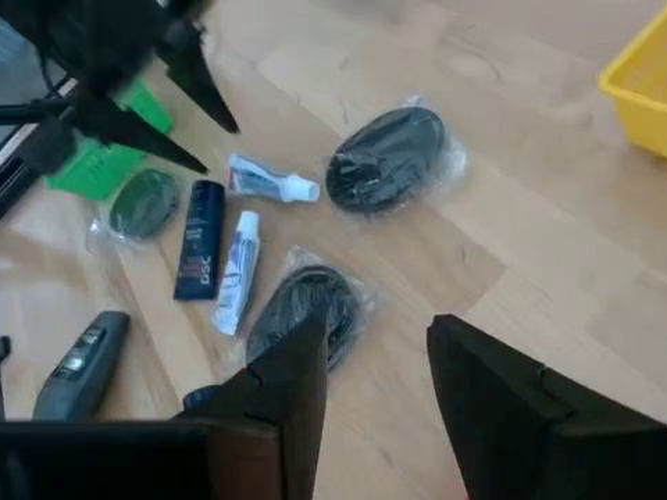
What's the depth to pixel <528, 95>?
I'd say 30.8 cm.

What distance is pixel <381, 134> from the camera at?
34.3 cm, roughly.

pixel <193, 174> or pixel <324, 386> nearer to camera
Pixel <324, 386>, I think.

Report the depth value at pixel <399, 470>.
24.8 cm or so.

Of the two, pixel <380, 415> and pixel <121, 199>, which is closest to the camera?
Pixel <380, 415> is closer.

